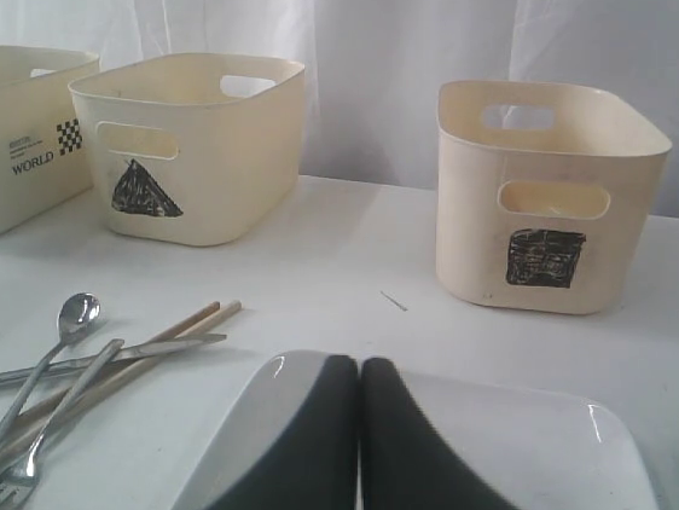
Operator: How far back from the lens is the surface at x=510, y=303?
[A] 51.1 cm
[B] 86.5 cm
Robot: [A] 51.1 cm
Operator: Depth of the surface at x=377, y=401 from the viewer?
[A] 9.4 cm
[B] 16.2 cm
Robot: [A] 9.4 cm
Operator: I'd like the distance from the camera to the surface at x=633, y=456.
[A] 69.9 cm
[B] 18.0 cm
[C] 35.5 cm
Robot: [C] 35.5 cm
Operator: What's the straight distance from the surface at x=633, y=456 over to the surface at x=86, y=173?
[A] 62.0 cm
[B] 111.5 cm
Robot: [A] 62.0 cm
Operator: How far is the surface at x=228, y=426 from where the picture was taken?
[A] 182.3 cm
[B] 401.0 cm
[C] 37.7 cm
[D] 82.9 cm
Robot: [C] 37.7 cm
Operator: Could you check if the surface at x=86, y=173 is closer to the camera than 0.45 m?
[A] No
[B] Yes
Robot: [A] No
